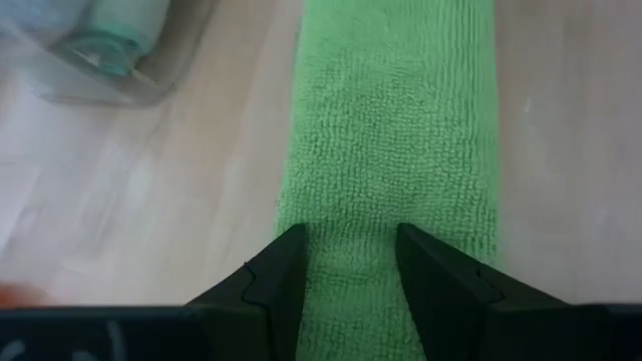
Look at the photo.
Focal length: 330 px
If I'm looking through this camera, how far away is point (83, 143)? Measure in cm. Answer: 20.3 cm
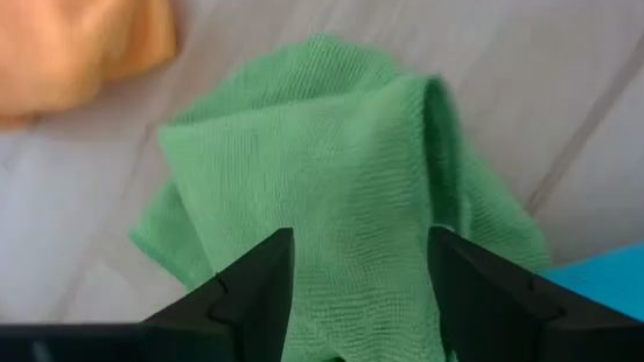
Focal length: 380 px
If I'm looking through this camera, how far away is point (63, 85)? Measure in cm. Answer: 20.0 cm
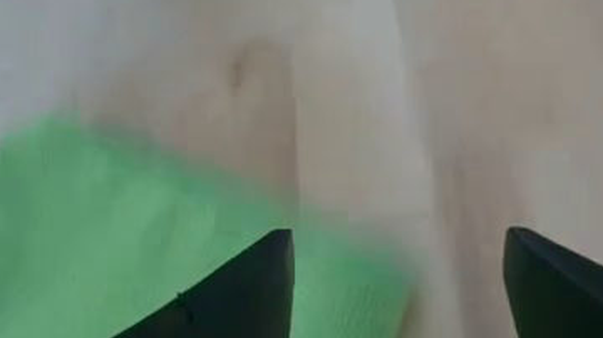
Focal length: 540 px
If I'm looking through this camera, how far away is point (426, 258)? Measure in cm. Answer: 17.4 cm
